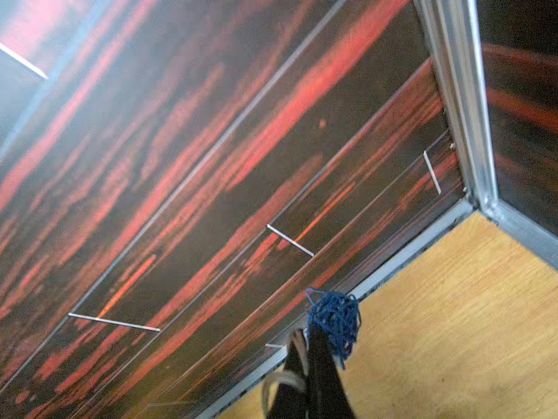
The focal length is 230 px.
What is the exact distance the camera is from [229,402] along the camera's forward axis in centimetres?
56.5

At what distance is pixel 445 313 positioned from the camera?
13.58 inches

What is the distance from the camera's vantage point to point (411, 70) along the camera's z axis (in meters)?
0.25

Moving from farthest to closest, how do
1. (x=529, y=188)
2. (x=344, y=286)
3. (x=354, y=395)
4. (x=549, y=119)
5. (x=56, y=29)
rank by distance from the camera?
(x=344, y=286), (x=354, y=395), (x=529, y=188), (x=549, y=119), (x=56, y=29)

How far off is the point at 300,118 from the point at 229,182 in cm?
10.3

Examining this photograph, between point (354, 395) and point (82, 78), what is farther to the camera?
point (354, 395)

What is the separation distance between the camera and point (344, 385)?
403 millimetres

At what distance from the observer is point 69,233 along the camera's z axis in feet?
0.84

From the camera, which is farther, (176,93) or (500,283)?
(500,283)

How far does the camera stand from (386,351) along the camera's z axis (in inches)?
14.97

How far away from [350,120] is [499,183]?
0.30 m

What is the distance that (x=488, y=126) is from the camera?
0.28 meters

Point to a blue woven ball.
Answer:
[335,319]

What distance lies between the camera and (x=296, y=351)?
0.266 ft

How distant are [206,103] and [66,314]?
29.4 centimetres

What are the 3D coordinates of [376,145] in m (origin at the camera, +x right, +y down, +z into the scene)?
(0.127, -0.077, 0.292)

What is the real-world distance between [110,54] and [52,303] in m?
0.27

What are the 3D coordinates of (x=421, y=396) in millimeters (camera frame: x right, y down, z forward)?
(209, 255, 323)
